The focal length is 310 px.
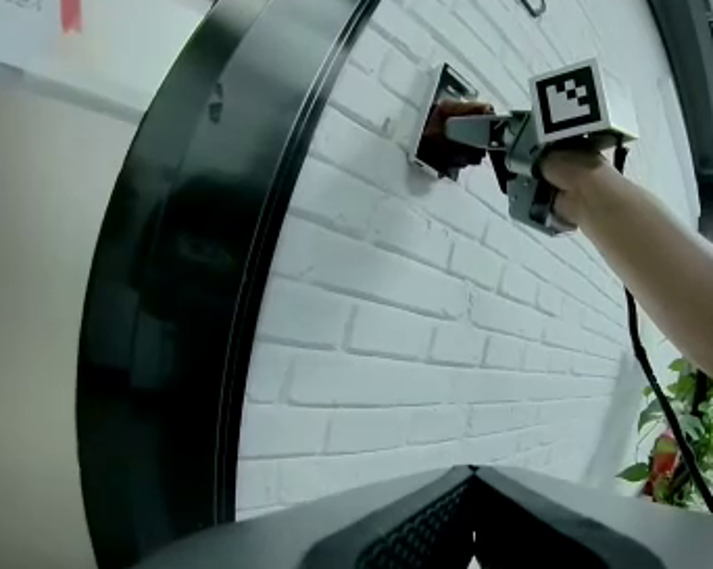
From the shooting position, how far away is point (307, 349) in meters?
0.350

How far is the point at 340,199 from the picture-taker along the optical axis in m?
0.357

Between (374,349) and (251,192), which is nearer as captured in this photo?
(251,192)

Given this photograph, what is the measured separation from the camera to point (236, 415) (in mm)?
302

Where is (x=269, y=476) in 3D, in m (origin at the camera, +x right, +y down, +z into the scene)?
(-0.109, 0.209, 0.333)

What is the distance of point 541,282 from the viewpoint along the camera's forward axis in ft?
1.819

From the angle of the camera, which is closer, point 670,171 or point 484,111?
point 484,111

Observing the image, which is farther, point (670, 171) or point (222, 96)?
point (670, 171)

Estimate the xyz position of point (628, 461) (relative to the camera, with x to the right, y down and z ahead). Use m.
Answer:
(1.566, 1.095, 1.229)

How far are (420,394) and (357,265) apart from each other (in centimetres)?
20.5

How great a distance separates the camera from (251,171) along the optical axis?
0.276m

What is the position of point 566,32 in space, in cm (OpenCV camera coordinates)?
(44.7, -65.5, 55.7)

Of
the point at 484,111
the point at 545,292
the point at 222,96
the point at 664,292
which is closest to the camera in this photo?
the point at 664,292

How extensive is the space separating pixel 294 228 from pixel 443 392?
312 mm

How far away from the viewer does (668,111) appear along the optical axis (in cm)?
111.3

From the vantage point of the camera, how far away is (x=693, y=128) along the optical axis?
1.614 metres

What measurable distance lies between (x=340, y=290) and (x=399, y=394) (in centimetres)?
16.5

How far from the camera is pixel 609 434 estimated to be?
91.6cm

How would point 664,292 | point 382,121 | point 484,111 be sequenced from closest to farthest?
point 664,292 < point 484,111 < point 382,121

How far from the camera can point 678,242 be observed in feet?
0.516

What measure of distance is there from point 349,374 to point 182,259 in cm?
21.4

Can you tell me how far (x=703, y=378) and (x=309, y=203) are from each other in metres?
1.557
